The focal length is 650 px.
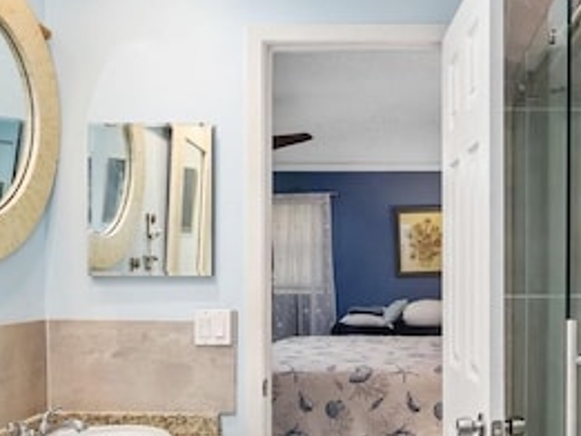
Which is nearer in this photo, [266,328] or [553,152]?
[553,152]

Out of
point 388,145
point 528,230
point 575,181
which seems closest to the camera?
point 575,181

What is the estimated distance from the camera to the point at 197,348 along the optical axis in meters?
2.38

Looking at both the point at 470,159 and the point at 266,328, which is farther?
the point at 266,328

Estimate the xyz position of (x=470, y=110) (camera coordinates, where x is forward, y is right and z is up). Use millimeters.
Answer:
(1777, 502, 299)

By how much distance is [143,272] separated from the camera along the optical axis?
2.45 meters

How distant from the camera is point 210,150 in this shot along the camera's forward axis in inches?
96.7

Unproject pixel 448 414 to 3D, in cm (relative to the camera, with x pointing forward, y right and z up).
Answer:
(205, 52, -66)

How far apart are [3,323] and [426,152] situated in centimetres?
491

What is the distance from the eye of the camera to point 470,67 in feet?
5.87

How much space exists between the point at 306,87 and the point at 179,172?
2948 mm

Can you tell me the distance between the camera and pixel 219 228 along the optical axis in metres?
2.43

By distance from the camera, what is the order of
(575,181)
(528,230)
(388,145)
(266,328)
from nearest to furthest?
1. (575,181)
2. (528,230)
3. (266,328)
4. (388,145)

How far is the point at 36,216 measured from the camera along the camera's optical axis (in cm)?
240

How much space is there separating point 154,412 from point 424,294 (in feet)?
15.4

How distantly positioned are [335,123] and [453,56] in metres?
4.14

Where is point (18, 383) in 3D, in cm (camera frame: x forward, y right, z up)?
(233, -85, -56)

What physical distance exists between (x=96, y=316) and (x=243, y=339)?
0.52 meters

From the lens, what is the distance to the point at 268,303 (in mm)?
2353

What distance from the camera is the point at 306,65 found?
15.6 feet

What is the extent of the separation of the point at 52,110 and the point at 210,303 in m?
0.82

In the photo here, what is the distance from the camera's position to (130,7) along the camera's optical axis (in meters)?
2.58

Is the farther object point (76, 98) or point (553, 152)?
point (76, 98)
